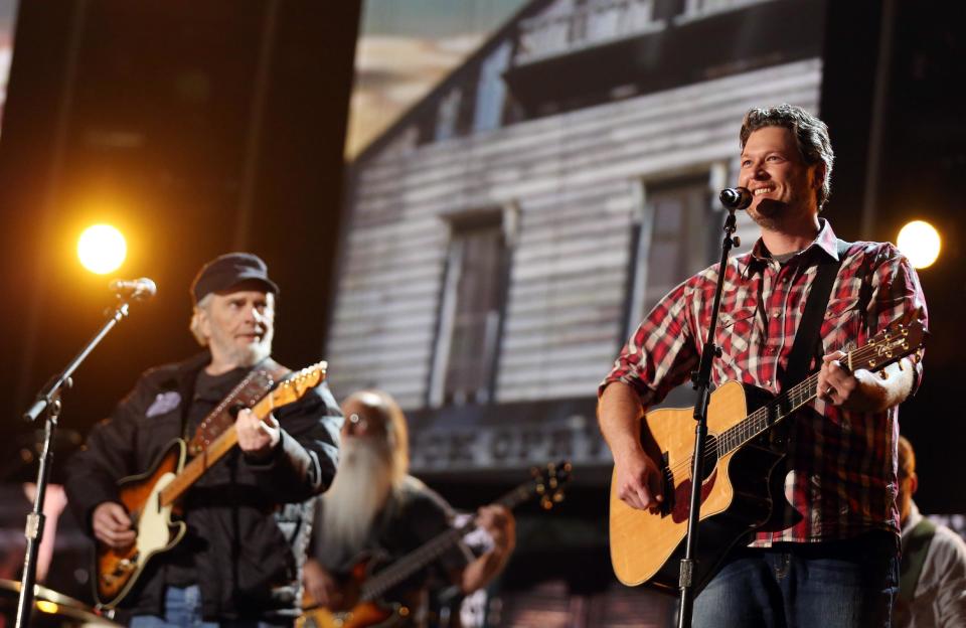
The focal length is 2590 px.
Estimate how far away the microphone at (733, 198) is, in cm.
630.5
